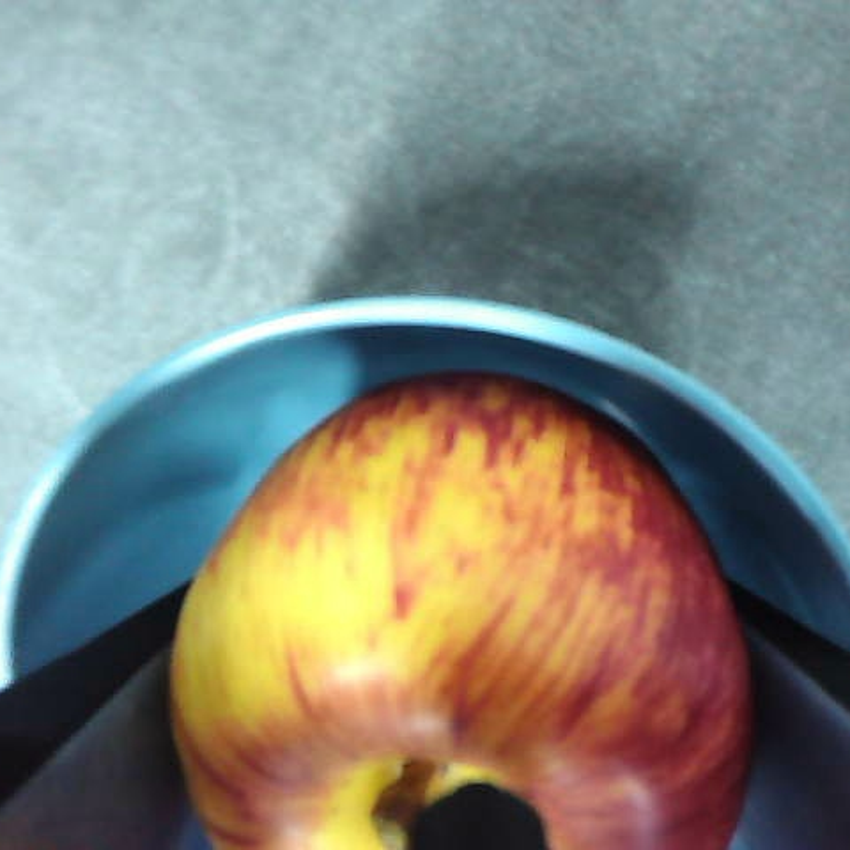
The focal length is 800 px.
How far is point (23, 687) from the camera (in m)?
0.086
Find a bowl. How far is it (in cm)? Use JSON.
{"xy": [119, 479], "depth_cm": 11.5}
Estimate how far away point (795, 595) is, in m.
0.117
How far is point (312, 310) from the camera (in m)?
0.090
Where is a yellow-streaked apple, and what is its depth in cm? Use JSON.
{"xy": [454, 602], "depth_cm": 7.3}
